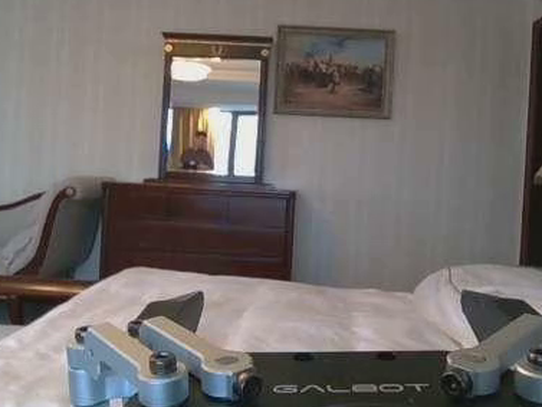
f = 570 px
Pixel 246,284 is at a depth of 1.8 m.
From the viewpoint of this photo, pixel 131,206 is 3.3 m away.
The distance between the lens and pixel 65,245 is 3.2 m.
By my estimate, pixel 505,16 is 3.6 m from the camera.
Measured from the camera, pixel 190,99 is 3.7 m away.
In camera coordinates, pixel 457,140 has a depth of 3.7 m.
